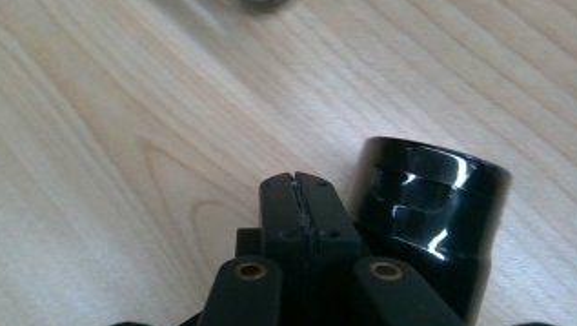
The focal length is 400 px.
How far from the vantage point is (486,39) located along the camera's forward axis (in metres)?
0.14

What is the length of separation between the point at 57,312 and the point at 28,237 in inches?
1.18

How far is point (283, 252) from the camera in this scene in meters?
0.08

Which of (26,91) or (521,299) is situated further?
(26,91)

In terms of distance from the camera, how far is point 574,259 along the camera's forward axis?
0.409 feet

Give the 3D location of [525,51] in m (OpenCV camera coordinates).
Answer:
(0.078, -0.036, 0.138)

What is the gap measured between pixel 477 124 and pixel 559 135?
0.03 meters

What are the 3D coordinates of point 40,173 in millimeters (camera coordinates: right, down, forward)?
(-94, 4, 143)

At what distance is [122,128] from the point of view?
5.64 inches

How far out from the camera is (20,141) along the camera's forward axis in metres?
0.15

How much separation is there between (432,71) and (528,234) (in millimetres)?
60

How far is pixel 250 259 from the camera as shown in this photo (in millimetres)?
76

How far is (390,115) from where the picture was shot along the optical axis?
0.449 ft

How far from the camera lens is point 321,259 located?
0.257 feet

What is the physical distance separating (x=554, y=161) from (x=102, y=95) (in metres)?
0.16
